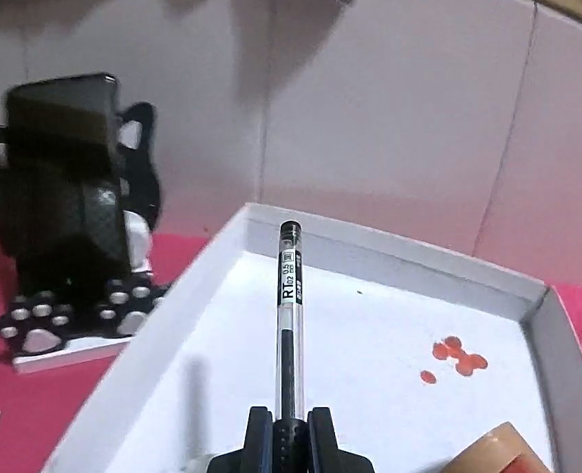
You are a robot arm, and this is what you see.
The estimated depth of the white tray at pixel (559, 353) from the camera is 0.241 meters.
From the viewpoint of this photo, the spot at pixel (361, 191) is 0.333 meters away.
The white tray at pixel (559, 353) and the cat-shaped stand at pixel (71, 201) are 0.326 meters apart.
